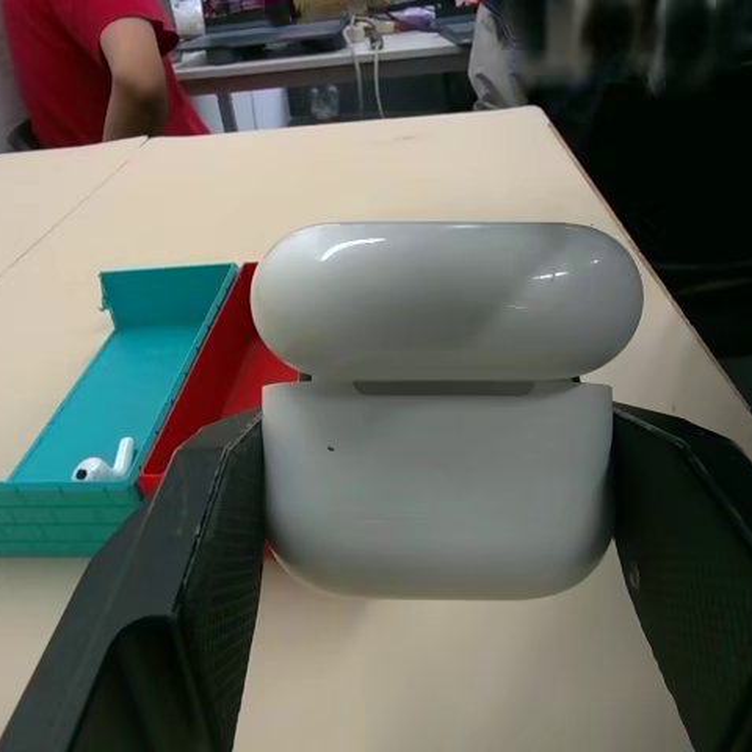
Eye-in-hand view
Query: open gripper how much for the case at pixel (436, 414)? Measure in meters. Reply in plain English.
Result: The physical width of the case at pixel (436, 414) comes out to 0.050 m.
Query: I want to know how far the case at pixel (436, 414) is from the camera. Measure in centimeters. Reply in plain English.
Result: Seen from the camera, the case at pixel (436, 414) lies at a depth of 8.5 cm.
